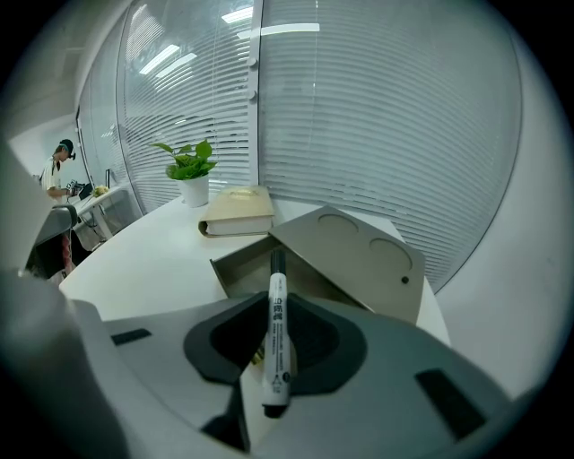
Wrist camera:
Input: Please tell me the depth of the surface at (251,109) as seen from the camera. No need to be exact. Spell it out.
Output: Three hundred fifteen millimetres
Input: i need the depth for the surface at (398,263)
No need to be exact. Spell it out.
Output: One hundred sixty-seven millimetres
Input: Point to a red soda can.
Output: Not in frame
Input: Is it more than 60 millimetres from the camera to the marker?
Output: Yes
